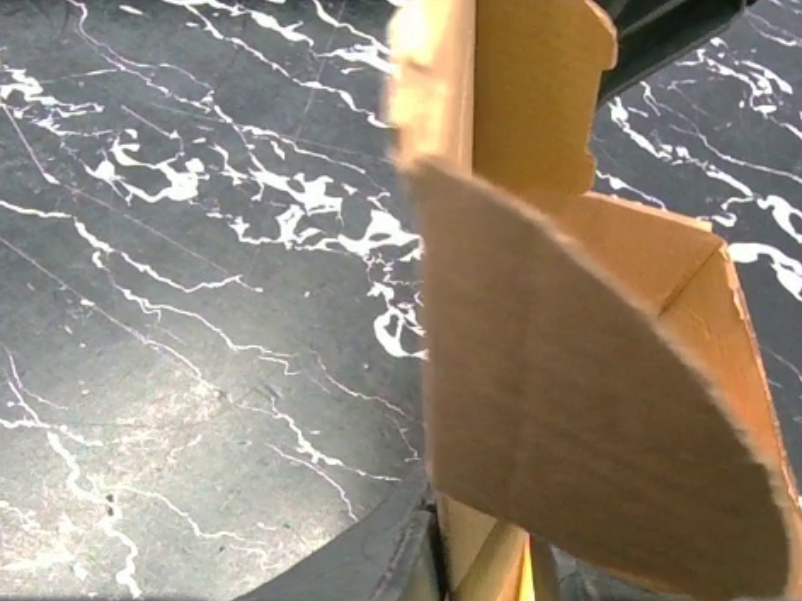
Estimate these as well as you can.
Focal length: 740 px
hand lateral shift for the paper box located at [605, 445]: Right 0.5 inches.
